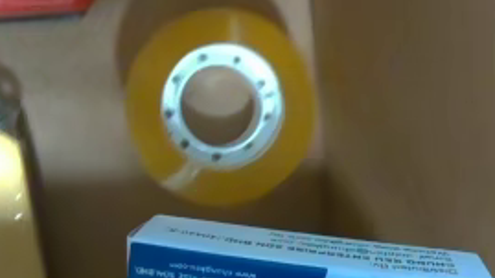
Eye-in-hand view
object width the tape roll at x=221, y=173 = 0.053m.
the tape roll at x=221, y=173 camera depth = 0.174m.
